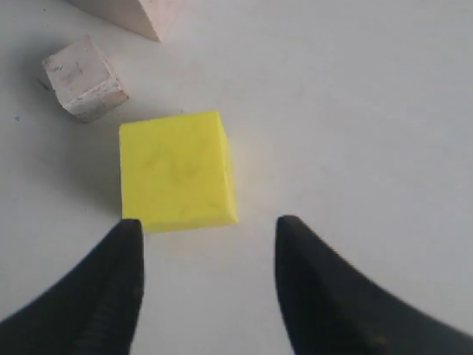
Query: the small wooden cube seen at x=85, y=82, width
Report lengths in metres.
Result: 0.041 m
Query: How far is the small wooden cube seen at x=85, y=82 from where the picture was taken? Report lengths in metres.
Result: 0.291 m
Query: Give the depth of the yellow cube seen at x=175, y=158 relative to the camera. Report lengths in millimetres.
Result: 241 mm
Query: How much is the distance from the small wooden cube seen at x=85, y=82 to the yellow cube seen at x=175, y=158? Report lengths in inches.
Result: 3.7 in
